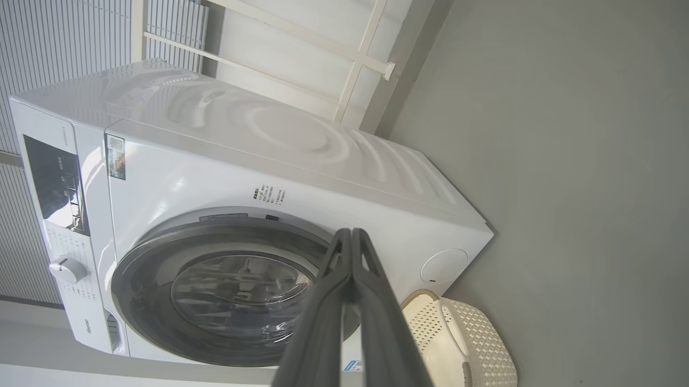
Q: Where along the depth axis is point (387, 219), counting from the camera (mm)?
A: Looking through the camera, point (387, 219) is about 484 mm away.
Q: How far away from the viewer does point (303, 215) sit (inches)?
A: The camera sees point (303, 215) at a depth of 18.0 in.
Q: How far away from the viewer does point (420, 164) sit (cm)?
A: Point (420, 164) is at a depth of 78.4 cm.
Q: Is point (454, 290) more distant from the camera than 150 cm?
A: no
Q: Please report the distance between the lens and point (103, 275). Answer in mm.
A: Point (103, 275) is at a depth of 480 mm.
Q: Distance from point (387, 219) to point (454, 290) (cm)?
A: The 3D distance between point (454, 290) and point (387, 219) comes to 31.4 cm.
